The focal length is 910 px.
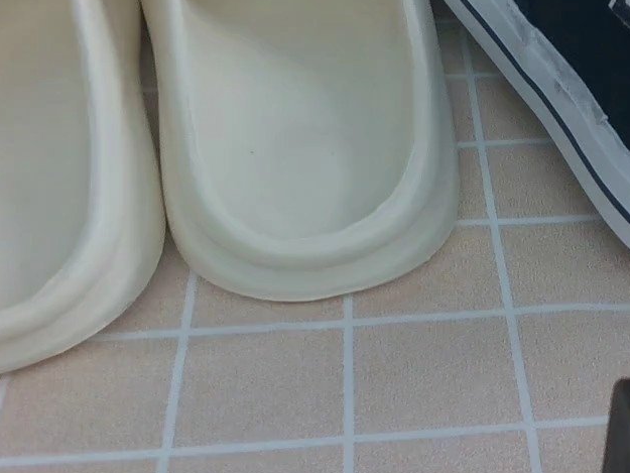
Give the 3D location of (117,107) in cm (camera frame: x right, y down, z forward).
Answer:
(-6.0, -4.0, 28.4)

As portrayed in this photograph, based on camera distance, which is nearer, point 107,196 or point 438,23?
point 107,196

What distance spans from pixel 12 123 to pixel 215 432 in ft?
0.459

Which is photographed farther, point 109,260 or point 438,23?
point 438,23

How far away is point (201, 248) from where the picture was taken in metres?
0.273

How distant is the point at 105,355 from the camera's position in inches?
10.60

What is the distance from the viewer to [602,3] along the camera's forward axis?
25.9 cm

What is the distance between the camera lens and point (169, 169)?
0.936ft

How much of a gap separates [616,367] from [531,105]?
9.8 cm

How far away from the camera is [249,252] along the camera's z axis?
263 millimetres

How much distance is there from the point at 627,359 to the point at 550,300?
29 millimetres

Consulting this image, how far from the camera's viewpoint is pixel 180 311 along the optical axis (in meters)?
0.278

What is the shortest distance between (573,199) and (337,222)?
8.2 cm

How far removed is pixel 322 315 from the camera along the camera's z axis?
0.272 metres

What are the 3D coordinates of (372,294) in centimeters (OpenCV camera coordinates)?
(1.7, 1.8, 27.6)

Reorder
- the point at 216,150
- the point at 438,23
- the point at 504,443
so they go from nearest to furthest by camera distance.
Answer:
the point at 504,443
the point at 216,150
the point at 438,23

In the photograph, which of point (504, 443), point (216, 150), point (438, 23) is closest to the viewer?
point (504, 443)

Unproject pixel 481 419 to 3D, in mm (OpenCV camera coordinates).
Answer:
(45, 49, 243)

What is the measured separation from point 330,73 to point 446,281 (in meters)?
0.092

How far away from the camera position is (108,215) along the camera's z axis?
0.263 m

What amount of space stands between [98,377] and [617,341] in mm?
148

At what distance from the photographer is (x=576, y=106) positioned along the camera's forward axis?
27.9cm

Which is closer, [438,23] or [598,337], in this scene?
[598,337]
